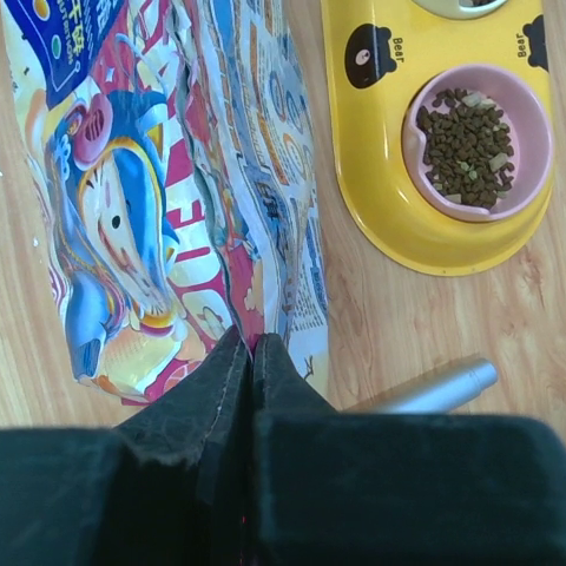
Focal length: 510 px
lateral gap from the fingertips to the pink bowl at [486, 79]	right by 181 millimeters
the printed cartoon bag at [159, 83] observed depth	177 millimeters
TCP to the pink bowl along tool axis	314 millimeters
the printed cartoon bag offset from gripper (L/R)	left by 35 millimeters
